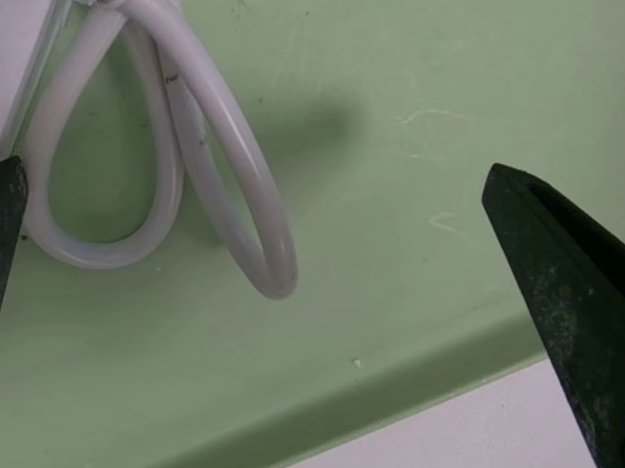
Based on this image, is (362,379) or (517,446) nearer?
(362,379)

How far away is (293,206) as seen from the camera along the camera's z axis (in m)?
0.161

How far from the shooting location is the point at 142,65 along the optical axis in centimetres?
13.0

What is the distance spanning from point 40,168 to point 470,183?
0.368ft

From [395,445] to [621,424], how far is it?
0.384ft

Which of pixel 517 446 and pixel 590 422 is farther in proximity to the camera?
pixel 517 446

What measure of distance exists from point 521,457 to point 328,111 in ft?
0.442

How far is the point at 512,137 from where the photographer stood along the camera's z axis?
173mm

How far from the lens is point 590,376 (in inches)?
3.82

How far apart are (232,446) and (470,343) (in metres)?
0.076

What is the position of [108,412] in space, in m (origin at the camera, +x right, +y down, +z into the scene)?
(-0.056, 0.049, 0.165)

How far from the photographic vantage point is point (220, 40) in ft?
0.462

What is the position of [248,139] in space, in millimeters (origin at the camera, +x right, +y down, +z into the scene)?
(-12, -17, 111)

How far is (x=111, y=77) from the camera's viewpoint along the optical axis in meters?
0.136

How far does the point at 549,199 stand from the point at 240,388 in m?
0.099

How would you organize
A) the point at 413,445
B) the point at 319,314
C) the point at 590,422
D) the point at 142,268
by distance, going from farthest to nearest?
the point at 413,445 > the point at 319,314 > the point at 142,268 > the point at 590,422

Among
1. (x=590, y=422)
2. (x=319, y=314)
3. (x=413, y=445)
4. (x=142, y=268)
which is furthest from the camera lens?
(x=413, y=445)

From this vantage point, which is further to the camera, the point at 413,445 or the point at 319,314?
the point at 413,445

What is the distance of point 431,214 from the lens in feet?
0.570

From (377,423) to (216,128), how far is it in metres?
0.110

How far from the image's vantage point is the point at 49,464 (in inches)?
6.48

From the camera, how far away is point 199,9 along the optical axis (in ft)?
0.449

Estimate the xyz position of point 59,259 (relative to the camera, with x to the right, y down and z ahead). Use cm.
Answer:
(-6.3, 0.7, 14.6)
